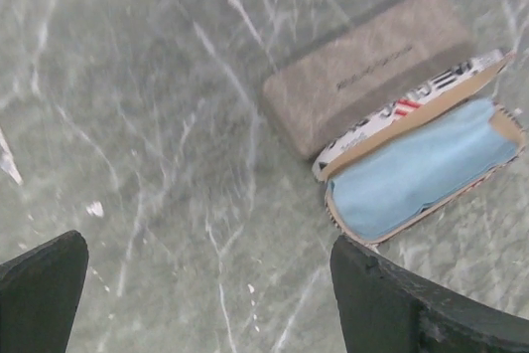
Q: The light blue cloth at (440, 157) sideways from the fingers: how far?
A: 17.0 centimetres right.
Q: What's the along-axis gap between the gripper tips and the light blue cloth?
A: Roughly 14.6 centimetres.
